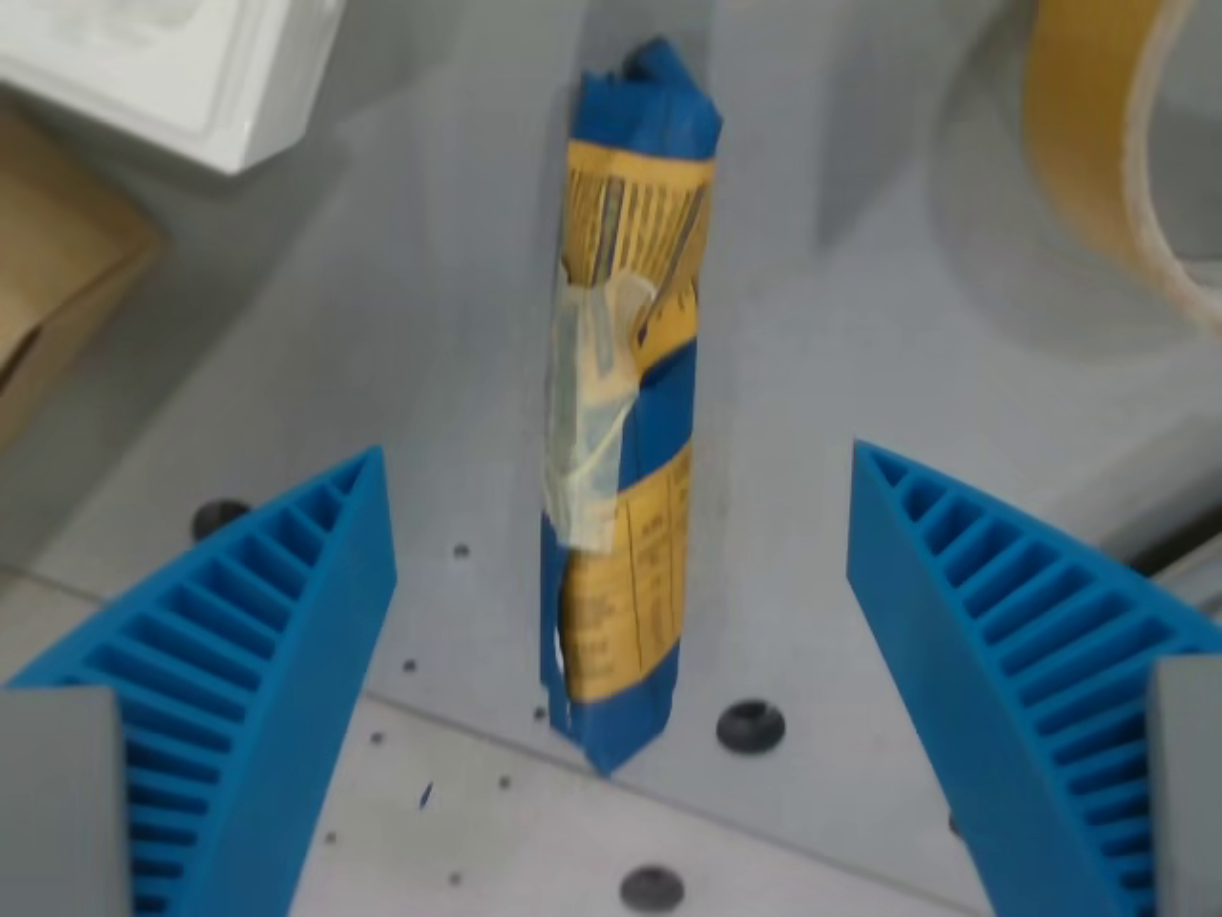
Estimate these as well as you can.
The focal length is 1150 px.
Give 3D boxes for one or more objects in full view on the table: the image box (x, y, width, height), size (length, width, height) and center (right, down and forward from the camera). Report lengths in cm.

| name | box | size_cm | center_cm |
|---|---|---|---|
| blue and yellow wrapped package | [540, 40, 182, 734] | [15.0, 3.1, 3.7] | [0.2, -0.6, 24.7] |

